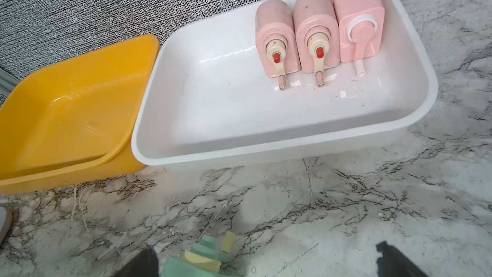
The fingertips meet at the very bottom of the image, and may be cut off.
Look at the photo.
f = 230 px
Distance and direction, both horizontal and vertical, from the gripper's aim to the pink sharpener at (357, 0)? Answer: Roughly 0.111 m to the right and 0.100 m up.
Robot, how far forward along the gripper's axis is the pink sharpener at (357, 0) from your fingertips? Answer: Looks like 0.262 m.
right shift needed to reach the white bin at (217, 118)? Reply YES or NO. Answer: NO
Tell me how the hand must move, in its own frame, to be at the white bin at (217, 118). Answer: Measured from the fingertips in the gripper frame, the white bin at (217, 118) lies 0.082 m to the left, 0.054 m down and 0.277 m forward.
